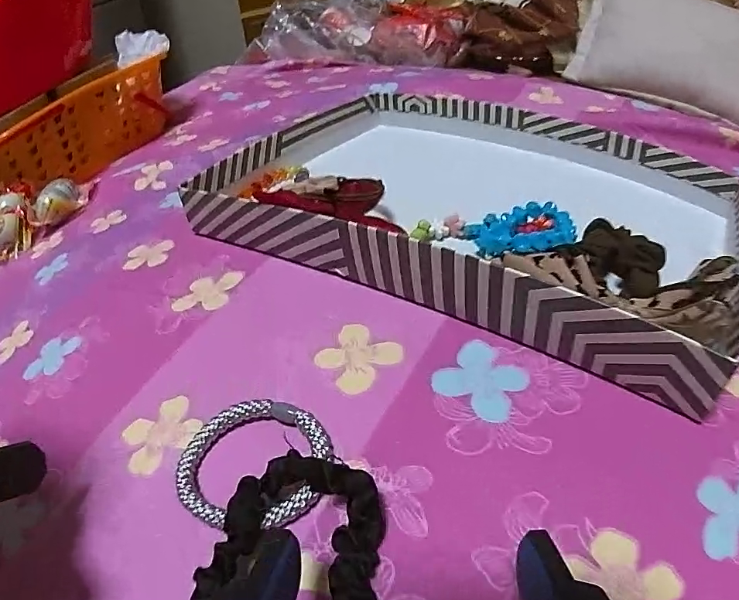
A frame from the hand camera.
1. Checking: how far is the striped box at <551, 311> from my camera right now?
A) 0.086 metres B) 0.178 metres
B
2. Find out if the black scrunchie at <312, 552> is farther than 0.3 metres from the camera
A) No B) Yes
A
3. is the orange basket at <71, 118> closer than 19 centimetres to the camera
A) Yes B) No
B
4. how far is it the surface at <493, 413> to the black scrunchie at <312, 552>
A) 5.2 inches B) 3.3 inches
B
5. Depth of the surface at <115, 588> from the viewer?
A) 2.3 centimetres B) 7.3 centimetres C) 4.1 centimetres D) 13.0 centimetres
D
